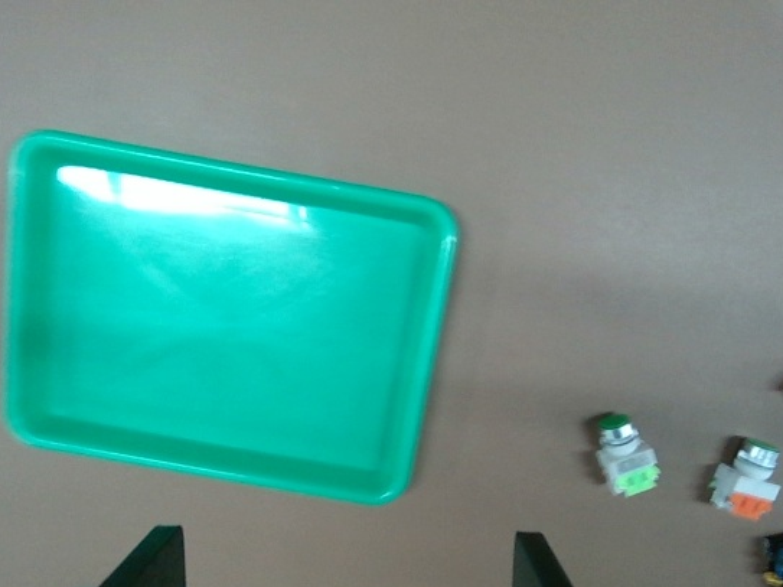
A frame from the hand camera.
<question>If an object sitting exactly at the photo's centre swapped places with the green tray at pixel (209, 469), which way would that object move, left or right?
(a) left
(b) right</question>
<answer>a</answer>
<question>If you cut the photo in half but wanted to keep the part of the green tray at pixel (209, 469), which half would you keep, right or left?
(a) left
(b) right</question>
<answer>a</answer>
